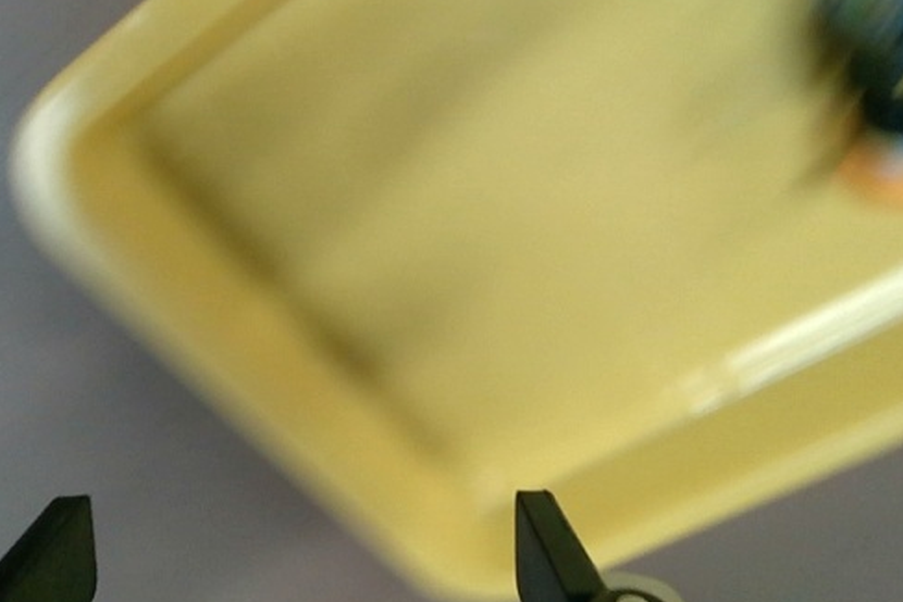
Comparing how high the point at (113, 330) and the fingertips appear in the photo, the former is higher.
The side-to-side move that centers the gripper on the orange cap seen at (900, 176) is 166mm right.
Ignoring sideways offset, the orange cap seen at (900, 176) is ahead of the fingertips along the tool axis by 44mm.
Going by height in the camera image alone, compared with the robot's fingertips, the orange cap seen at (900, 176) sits higher.
